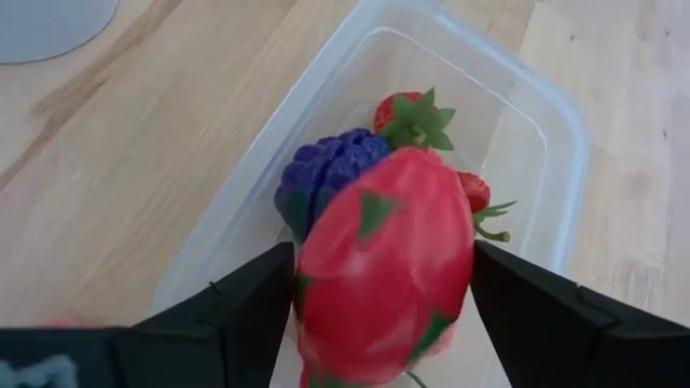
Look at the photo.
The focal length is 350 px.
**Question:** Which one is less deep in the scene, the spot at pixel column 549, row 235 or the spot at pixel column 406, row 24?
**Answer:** The spot at pixel column 406, row 24

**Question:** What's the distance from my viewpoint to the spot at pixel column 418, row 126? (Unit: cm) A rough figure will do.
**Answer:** About 17cm

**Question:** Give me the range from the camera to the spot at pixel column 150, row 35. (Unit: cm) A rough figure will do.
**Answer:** About 17cm

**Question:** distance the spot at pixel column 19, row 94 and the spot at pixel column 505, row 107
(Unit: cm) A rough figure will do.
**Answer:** About 25cm

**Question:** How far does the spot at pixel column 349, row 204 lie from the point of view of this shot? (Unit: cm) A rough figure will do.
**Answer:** About 9cm

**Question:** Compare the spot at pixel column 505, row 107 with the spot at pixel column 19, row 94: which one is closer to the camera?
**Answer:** The spot at pixel column 19, row 94

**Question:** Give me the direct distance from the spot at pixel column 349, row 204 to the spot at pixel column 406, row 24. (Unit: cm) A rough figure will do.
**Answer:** About 11cm

